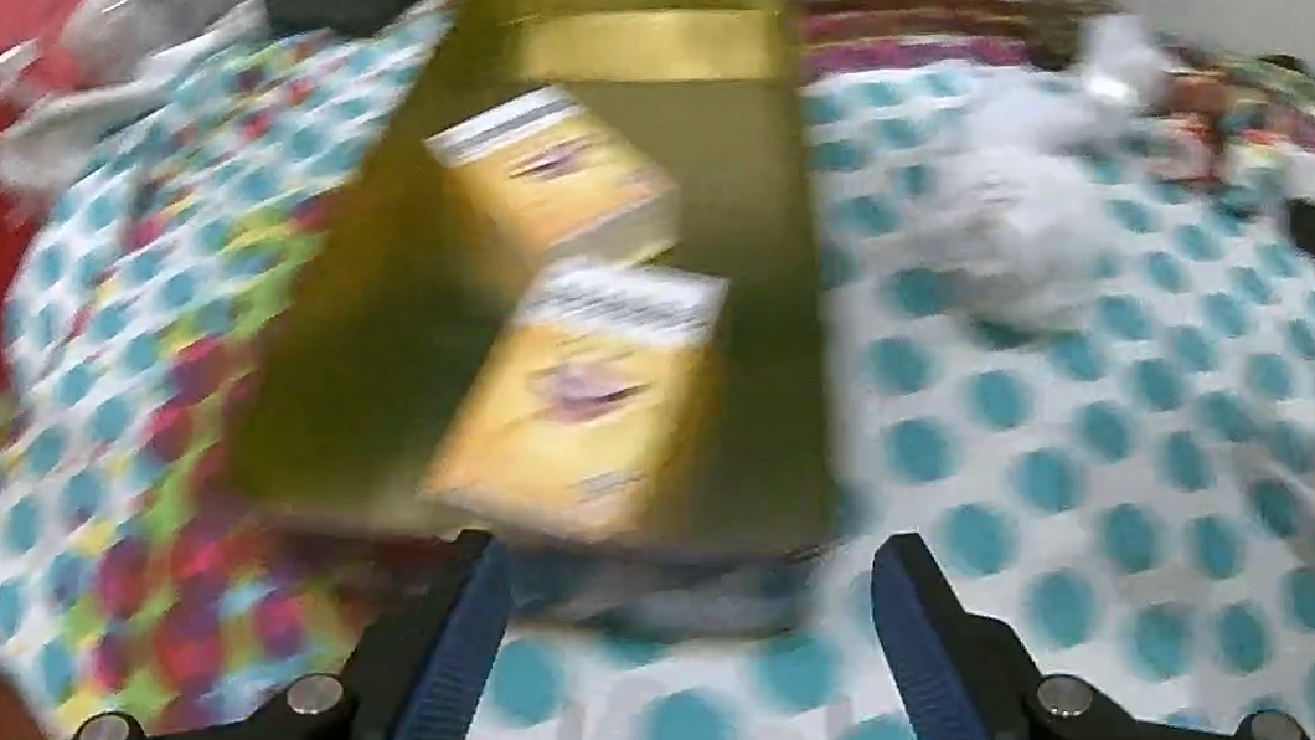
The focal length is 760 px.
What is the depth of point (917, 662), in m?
0.09
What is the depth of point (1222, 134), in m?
0.30
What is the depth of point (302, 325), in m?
0.21
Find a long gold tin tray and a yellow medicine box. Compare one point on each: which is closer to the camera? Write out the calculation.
Long gold tin tray: at (670, 34), depth: about 39.4 cm
Yellow medicine box: at (566, 437), depth: about 19.4 cm
Comparison: 19.4 < 39.4
Closer to the camera: yellow medicine box
